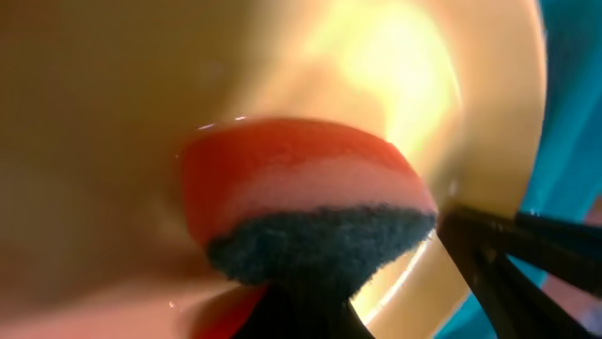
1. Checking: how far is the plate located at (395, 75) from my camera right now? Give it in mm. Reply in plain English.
The range from the camera to the plate located at (395, 75) is 79mm.
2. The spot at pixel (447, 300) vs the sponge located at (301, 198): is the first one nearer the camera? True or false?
False
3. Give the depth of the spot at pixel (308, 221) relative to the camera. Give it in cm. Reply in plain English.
Looking through the camera, the spot at pixel (308, 221) is about 7.4cm away.
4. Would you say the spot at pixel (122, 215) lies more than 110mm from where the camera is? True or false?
False
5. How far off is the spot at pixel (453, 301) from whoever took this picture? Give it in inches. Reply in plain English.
The z-distance from the camera to the spot at pixel (453, 301) is 5.0in.
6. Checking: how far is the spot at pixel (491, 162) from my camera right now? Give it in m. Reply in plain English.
In camera coordinates, the spot at pixel (491, 162) has a depth of 0.103m.
